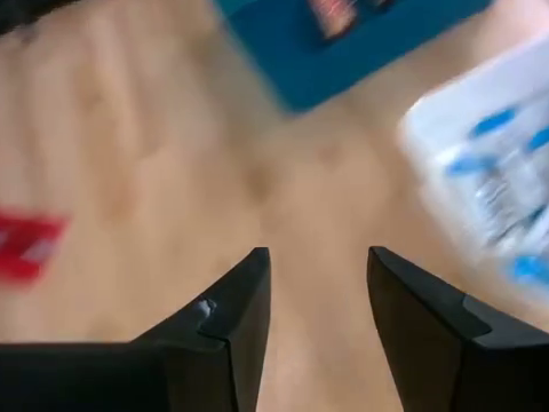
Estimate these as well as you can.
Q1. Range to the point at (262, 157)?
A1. Approximately 0.331 metres

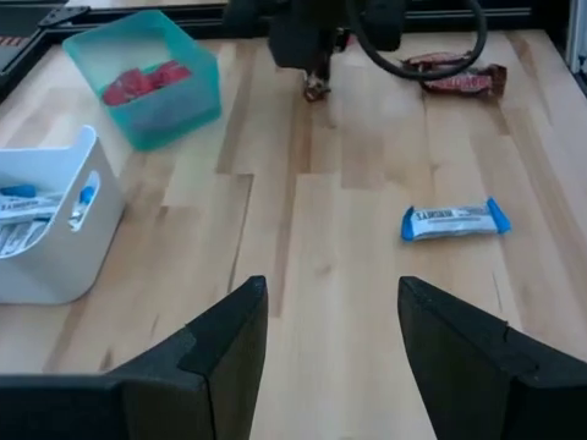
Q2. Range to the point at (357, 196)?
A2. Approximately 0.375 metres

